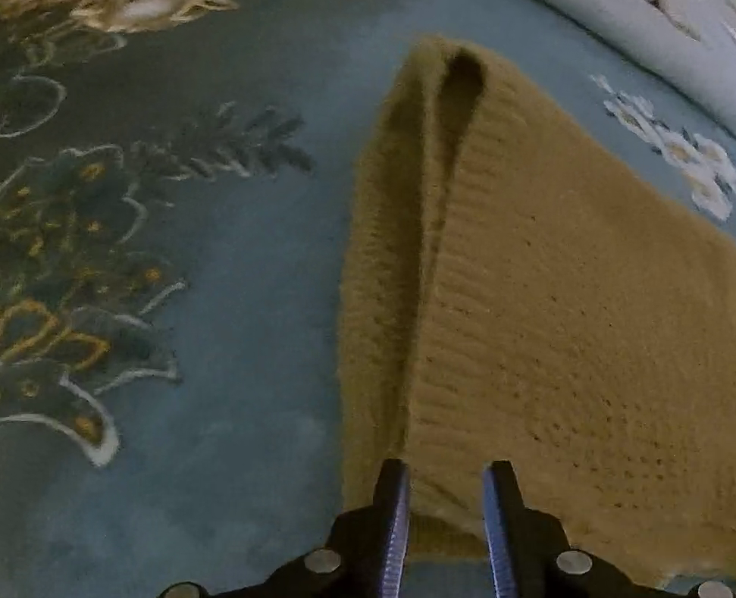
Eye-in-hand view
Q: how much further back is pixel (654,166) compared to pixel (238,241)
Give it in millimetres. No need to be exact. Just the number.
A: 135
